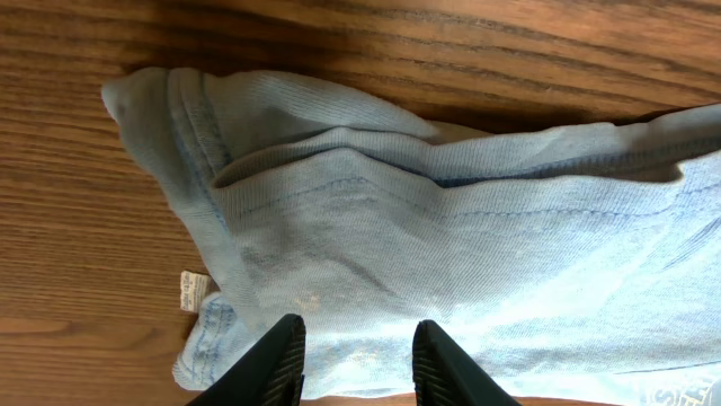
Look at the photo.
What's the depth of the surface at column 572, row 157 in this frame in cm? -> 11.2cm
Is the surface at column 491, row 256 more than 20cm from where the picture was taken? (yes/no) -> no
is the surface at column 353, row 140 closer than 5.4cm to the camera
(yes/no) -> no
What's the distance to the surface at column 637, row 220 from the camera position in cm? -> 12.0cm
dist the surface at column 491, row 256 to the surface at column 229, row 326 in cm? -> 11.6cm
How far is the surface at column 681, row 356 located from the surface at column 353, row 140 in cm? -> 19.8cm
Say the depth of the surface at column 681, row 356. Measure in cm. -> 17.8cm
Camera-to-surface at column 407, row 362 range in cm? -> 17.7cm
